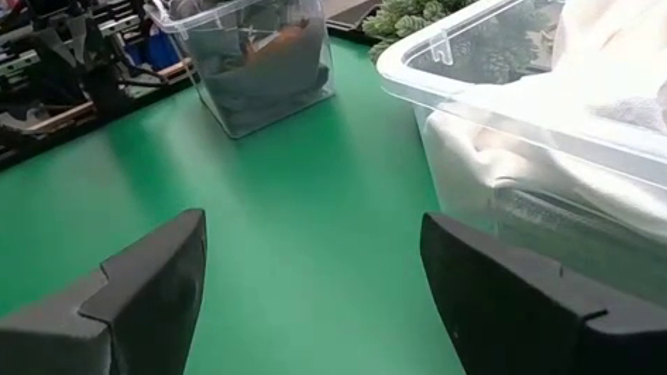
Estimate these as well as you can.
Prompt: Estimate how much forward motion is left before the fingertips draw even with the cloth at (616, 20). Use centimeters.
Response: approx. 12.5 cm

Prompt: lateral delta fingertips to the cloth at (616, 20)
Use centimeters.
Response: right 15.1 cm

Prompt: In the end effector frame, what up/down move lines me up with the cloth at (616, 20)? Use centimeters.
Response: up 3.8 cm

